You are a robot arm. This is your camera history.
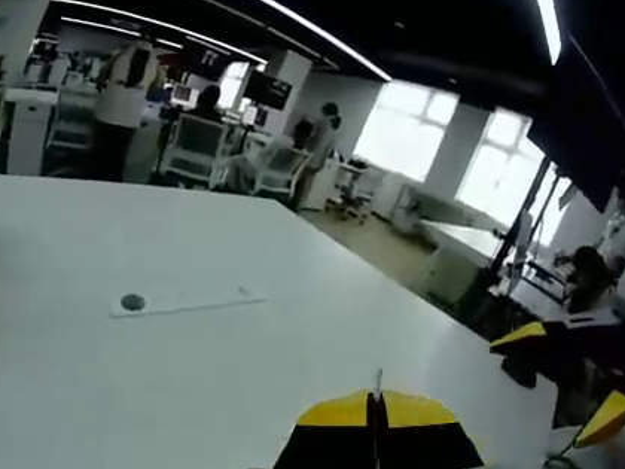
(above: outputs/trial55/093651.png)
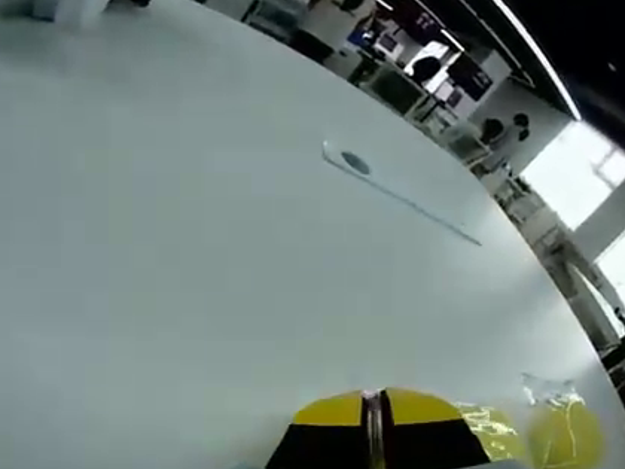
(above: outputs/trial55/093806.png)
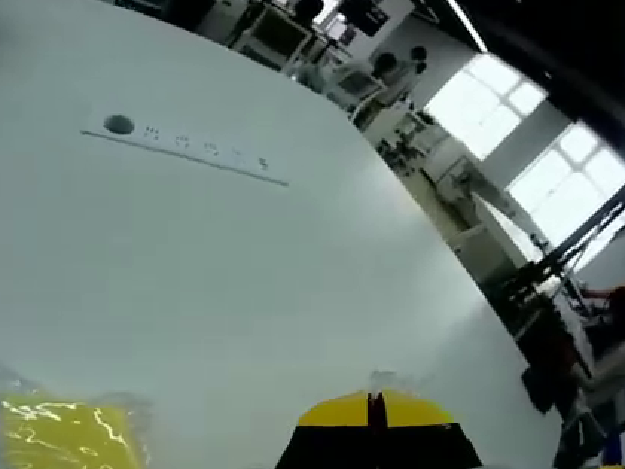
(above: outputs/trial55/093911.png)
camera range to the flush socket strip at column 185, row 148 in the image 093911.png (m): 0.4
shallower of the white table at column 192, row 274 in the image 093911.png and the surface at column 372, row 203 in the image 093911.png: white table at column 192, row 274 in the image 093911.png
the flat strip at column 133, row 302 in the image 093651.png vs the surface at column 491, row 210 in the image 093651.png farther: surface at column 491, row 210 in the image 093651.png
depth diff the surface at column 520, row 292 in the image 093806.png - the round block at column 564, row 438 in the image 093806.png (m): 0.3
